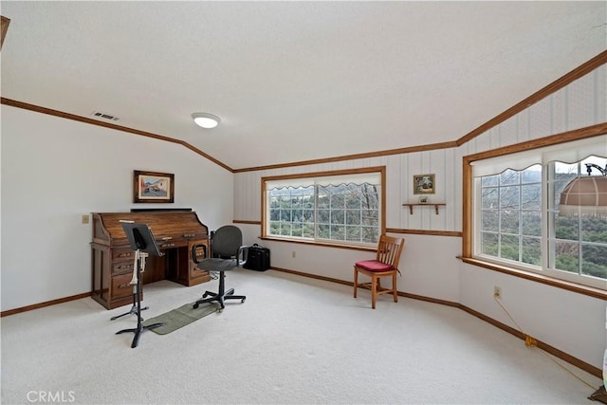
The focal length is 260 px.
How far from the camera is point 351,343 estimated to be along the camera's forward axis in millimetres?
2367

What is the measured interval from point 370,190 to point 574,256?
7.83 ft

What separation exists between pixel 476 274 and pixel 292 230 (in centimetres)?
305

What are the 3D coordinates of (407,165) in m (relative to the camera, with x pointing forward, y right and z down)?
(3.64, 1.47, -0.52)

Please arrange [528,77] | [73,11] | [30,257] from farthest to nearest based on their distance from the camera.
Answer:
[30,257] → [528,77] → [73,11]

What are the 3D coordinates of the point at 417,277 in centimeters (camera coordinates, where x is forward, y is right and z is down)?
(354, 157, 103)

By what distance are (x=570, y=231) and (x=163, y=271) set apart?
5.16 metres

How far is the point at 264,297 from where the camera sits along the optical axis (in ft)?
11.5

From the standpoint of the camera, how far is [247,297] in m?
3.49

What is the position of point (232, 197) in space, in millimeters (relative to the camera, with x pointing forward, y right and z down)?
(5723, -1573, -106)

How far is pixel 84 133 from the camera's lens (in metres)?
3.49

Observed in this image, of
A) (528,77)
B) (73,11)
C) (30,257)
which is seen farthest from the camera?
(30,257)

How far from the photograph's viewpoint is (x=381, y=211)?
3889 millimetres

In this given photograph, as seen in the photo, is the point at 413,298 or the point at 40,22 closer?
the point at 40,22

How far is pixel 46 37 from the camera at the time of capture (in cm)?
189

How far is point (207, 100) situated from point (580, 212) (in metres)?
3.34

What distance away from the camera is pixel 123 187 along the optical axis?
12.8ft

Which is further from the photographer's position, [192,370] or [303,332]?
[303,332]

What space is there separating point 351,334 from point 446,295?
1.59 meters

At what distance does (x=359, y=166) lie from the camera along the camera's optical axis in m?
4.06

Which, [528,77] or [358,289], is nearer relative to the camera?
[528,77]

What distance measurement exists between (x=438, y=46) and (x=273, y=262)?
4225mm

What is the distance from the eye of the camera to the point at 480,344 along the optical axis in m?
2.35
